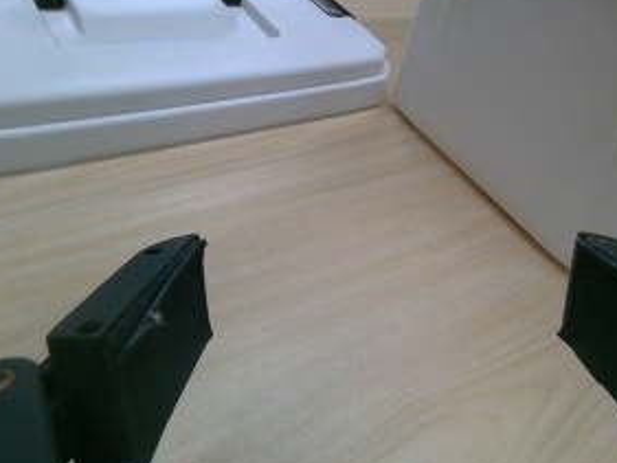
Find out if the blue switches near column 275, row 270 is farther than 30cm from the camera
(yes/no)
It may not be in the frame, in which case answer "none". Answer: none
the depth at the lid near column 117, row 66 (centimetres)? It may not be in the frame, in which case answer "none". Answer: 22.3
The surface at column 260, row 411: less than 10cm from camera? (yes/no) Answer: No.
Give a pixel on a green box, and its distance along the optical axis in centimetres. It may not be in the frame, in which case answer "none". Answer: none
